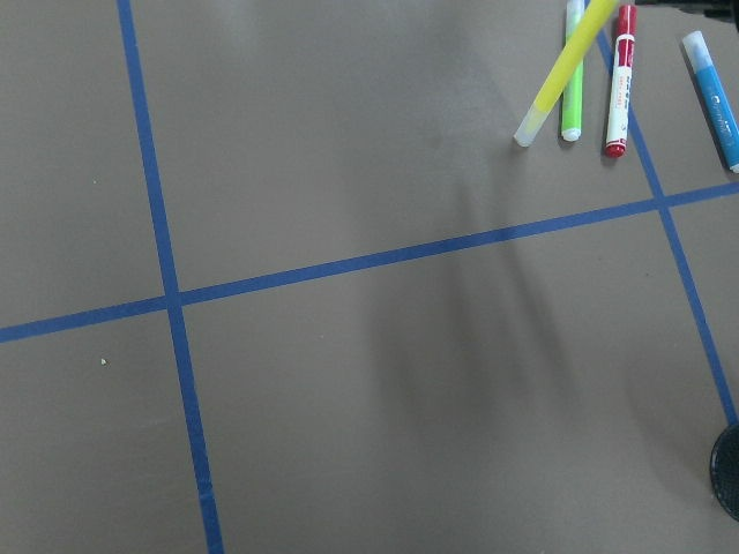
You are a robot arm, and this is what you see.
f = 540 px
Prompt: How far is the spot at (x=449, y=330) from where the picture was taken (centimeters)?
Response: 40.8

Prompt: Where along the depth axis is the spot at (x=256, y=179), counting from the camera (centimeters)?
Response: 41.4

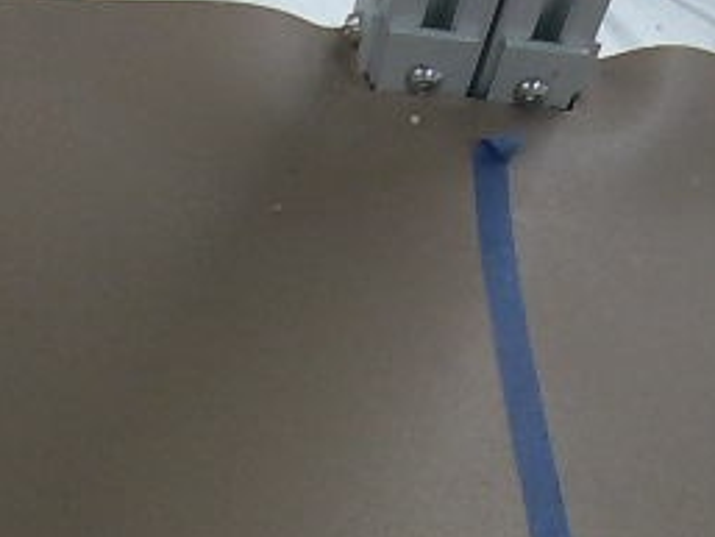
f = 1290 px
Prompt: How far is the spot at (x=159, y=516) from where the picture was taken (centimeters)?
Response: 28.4

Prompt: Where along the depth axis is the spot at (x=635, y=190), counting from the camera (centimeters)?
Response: 38.6

